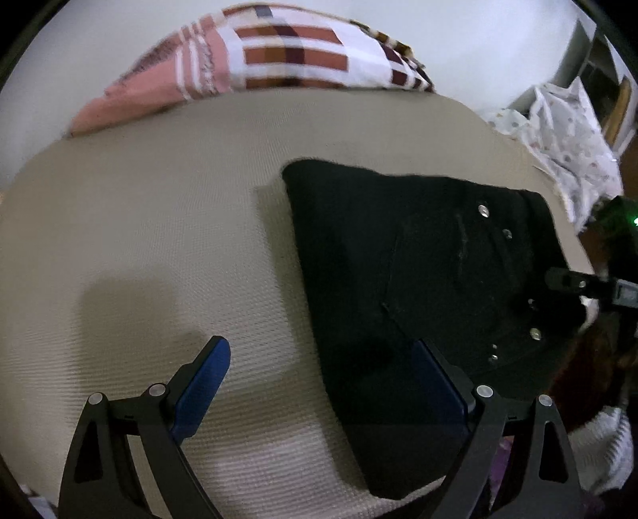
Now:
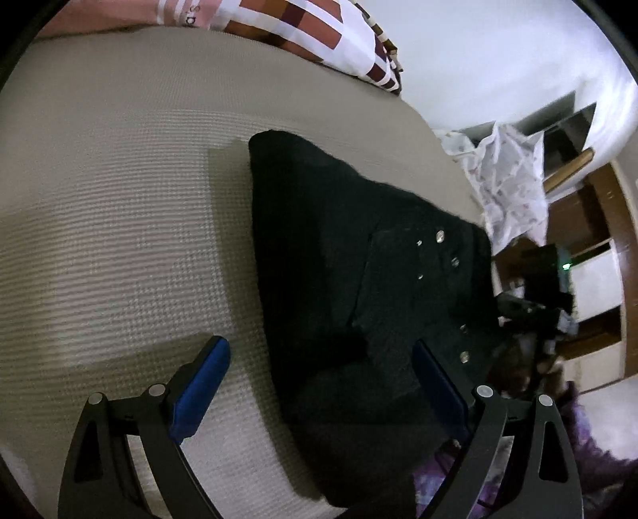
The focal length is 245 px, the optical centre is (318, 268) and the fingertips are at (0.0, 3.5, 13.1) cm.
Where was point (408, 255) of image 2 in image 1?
[446, 238]
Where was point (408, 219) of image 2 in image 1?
[441, 202]
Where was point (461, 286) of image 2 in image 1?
[520, 257]
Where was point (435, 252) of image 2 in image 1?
[482, 230]
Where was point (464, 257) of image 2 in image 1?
[519, 227]
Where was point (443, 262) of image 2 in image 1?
[493, 238]
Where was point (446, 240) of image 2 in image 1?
[492, 214]
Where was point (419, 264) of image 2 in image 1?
[462, 246]
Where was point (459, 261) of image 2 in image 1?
[512, 232]
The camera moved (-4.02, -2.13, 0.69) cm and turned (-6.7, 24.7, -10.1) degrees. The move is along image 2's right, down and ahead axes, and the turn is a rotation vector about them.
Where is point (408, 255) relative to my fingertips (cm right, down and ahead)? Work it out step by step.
Match in image 1: (446, 238)
Lens distortion: too large to triangulate
Depth by eye ≈ 16.4 cm
Right of the camera ≈ 6.3 cm
Down from the camera ≈ -0.9 cm
From the fingertips = (right, down, depth) − fingertips = (6.3, -0.9, 16.4) − (0.0, 3.5, 13.1) = (6.3, -4.4, 3.3) cm
If I closed now, would that point be between the fingertips? no
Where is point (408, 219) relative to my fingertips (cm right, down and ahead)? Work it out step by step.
Match in image 1: (441, 202)
Lens distortion: too large to triangulate
Depth by eye ≈ 16.8 cm
Right of the camera ≈ 6.6 cm
Down from the camera ≈ -3.6 cm
From the fingertips = (right, down, depth) − fingertips = (6.6, -3.6, 16.8) − (0.0, 3.5, 13.1) = (6.6, -7.1, 3.7) cm
If I closed now, would that point be between the fingertips? no
